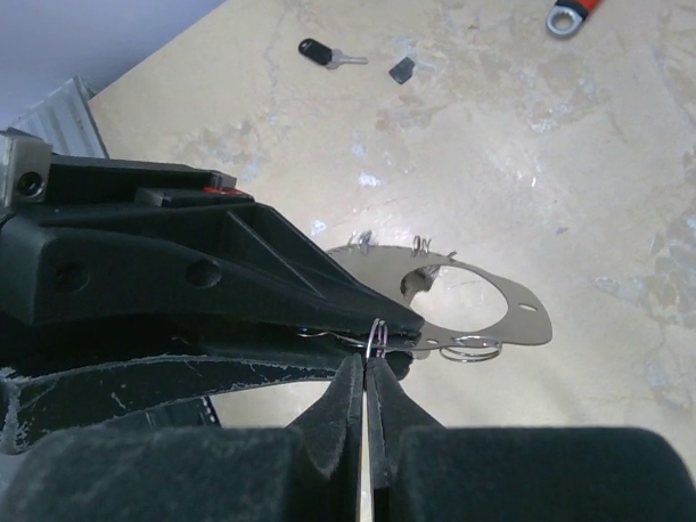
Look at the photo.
### Where along the depth axis is the spot at [157, 416], counting from the camera, in cm? Answer in a sentence.
That's 50.4 cm.

### How far away from the viewer does the spot at [51, 138] sit, in cm? Tell me briefly.
About 65.2 cm from the camera.

### Please estimate how far the spot at [157, 416] lies from the spot at [409, 315]. Give it in cm. Tell me briefly.
Roughly 41.6 cm.

### Which one is closer to the lens, the spot at [677, 173] or the spot at [409, 315], in this image? Answer in a sentence.
The spot at [409, 315] is nearer.

### What distance separates the spot at [112, 400] from the camera, in cm? Tell me briefly.
Roughly 13.6 cm from the viewpoint.

### Tell me which of the spot at [291, 271] and the spot at [1, 377] is more distant from the lens. Tell me briefly.
the spot at [291, 271]

